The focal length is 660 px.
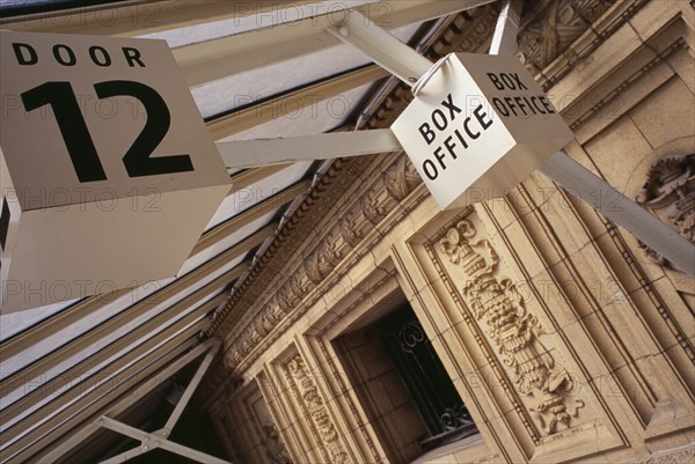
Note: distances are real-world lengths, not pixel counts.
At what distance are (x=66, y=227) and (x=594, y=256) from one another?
2936 millimetres

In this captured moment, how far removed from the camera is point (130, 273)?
149cm

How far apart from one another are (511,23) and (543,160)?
105 cm

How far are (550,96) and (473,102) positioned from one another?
1446mm

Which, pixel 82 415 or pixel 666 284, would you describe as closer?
pixel 666 284

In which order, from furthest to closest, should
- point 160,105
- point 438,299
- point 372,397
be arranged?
point 372,397 → point 438,299 → point 160,105

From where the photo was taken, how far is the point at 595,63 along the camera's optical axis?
319 cm

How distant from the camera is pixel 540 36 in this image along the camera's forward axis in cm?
330

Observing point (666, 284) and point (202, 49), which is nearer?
point (202, 49)

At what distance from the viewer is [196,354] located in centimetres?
922

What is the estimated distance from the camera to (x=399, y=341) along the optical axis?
6395mm

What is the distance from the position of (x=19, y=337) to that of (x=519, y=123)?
11.8 ft

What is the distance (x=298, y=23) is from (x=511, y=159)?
42.6 inches

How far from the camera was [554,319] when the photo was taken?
12.7 ft

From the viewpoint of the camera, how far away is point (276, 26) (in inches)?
104

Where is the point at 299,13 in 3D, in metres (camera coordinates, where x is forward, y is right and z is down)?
(2.77, -0.20, -0.92)

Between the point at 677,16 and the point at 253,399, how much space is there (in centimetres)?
743

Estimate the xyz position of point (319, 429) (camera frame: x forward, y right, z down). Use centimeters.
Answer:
(693, -30, 209)

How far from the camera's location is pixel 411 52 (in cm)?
251

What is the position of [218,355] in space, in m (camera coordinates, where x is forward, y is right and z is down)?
(9.42, -1.85, 1.78)

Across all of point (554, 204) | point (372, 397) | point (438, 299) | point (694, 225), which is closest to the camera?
point (694, 225)

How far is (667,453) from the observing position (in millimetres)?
3328

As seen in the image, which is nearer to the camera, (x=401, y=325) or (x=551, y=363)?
(x=551, y=363)
